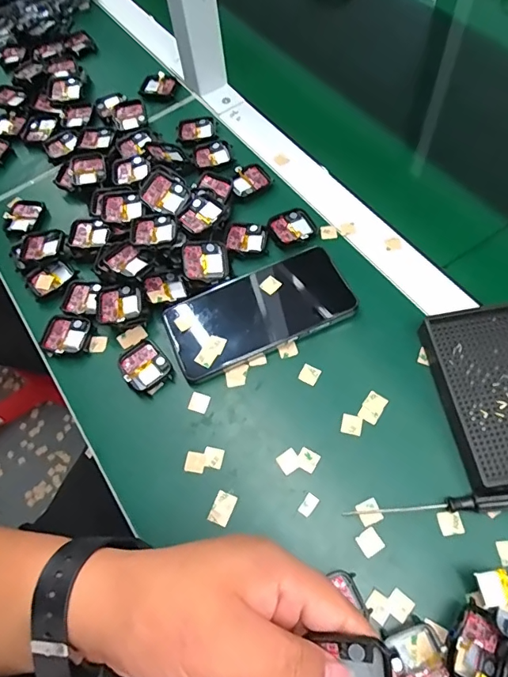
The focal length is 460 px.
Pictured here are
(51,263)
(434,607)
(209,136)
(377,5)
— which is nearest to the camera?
(434,607)

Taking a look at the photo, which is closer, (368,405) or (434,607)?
(434,607)

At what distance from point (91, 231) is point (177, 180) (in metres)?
0.101

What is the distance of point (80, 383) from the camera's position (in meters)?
0.404

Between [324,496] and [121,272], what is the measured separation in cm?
25.3

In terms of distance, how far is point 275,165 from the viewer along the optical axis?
500 millimetres

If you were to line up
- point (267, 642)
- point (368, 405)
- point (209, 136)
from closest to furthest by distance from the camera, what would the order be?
point (267, 642) → point (368, 405) → point (209, 136)

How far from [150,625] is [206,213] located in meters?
0.342

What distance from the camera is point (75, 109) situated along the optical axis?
55.9cm

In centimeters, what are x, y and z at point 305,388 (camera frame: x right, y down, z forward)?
(4.3, 4.2, 38.7)

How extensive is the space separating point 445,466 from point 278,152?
0.368 meters

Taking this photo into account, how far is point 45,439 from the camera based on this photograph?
1143 millimetres

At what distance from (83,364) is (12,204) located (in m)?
0.226

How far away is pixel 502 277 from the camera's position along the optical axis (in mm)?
426

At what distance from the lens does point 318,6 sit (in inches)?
56.68

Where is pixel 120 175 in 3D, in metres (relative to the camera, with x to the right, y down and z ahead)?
(-0.142, -0.174, 0.493)

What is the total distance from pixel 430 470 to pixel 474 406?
5.9 cm

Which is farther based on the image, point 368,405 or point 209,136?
point 209,136

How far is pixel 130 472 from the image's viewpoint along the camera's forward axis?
0.371 m

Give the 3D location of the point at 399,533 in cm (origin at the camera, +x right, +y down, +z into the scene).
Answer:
(10.4, 13.9, 33.0)

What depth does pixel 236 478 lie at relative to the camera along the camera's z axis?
35.8 cm

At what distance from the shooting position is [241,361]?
39.7 cm

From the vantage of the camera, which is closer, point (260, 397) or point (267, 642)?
point (267, 642)
